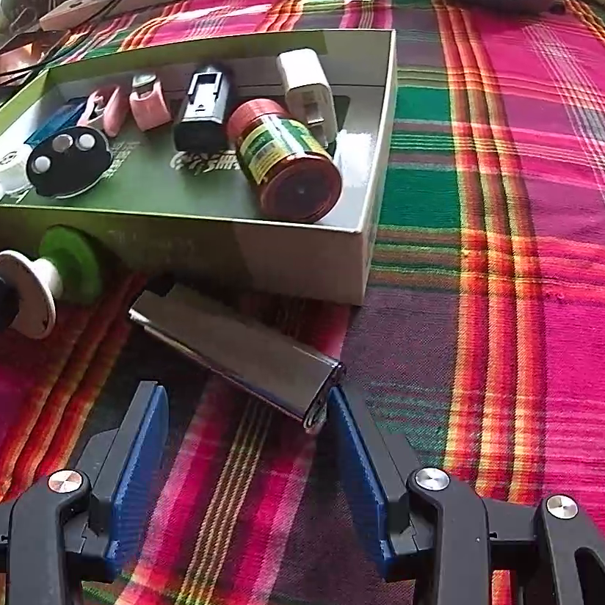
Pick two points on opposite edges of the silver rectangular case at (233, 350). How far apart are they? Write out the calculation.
Real size ≈ 1.9 cm
Edge pixels: (221, 375), (249, 320)
Size in the image = √((249 - 221)² + (375 - 320)²) = 62 px
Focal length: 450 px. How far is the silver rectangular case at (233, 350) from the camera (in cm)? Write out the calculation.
Distance from the camera = focal length × real size / size in the image = 450 × 1.9 / 62 = 13.8 cm
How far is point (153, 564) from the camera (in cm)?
10.9
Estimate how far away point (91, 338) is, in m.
0.165
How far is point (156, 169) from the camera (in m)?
0.219
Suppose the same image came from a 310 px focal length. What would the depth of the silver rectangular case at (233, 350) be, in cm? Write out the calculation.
Distance from the camera = focal length × real size / size in the image = 310 × 1.9 / 62 = 9.5 cm
